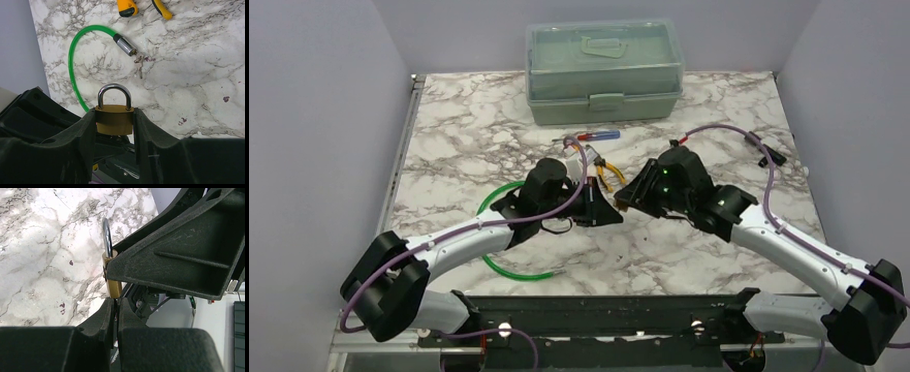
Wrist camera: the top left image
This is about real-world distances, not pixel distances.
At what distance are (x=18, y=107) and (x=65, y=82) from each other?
0.409 metres

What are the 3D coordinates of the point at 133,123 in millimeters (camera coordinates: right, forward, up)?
(10, 144, -30)

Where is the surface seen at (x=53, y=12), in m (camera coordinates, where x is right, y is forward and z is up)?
(-0.224, 0.478, 0.259)

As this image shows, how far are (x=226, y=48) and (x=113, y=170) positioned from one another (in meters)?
0.437

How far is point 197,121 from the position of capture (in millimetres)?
262

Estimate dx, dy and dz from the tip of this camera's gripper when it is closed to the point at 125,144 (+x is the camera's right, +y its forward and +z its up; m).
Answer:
(0.007, 0.017, -0.037)

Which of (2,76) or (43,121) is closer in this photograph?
(43,121)

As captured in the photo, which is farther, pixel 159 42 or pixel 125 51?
pixel 125 51

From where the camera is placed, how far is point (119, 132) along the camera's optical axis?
14.5 centimetres

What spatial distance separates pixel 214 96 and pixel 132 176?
315 millimetres

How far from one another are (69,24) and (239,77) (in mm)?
432

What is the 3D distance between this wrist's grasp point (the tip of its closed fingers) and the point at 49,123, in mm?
75

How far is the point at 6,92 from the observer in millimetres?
164

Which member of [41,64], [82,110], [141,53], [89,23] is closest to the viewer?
[141,53]

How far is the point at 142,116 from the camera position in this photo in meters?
0.122

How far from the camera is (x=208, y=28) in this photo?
0.710ft

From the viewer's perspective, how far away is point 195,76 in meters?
0.245

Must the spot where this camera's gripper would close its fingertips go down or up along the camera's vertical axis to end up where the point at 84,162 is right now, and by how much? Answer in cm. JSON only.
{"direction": "down", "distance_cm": 1.9}

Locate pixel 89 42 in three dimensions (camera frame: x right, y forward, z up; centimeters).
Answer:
(-9.1, 39.8, 13.5)

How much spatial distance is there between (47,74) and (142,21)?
0.499 metres

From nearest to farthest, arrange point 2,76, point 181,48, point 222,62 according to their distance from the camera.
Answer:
point 222,62 → point 181,48 → point 2,76

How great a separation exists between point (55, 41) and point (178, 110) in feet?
1.529

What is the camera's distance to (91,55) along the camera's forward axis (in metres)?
0.406

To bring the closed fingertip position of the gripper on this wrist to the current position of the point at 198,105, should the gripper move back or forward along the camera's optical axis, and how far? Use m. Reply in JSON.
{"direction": "forward", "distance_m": 0.104}

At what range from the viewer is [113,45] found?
34.5 cm

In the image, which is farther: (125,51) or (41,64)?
(41,64)

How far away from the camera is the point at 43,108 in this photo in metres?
0.159
